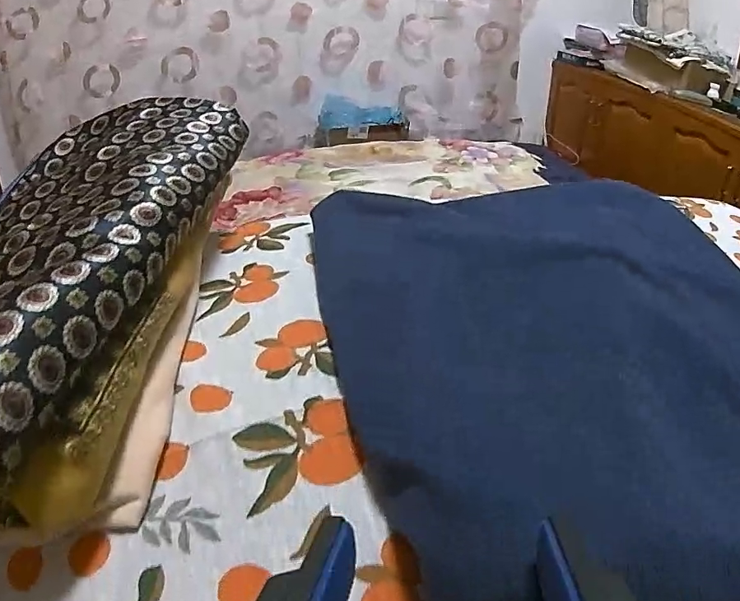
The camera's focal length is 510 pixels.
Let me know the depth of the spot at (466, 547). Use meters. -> 0.135 meters
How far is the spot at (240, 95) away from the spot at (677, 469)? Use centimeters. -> 200.0 centimeters
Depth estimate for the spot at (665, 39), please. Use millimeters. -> 1446 millimeters
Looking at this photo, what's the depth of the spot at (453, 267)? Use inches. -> 10.7 inches
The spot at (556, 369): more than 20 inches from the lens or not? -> no
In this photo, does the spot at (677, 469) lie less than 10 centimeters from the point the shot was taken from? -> no
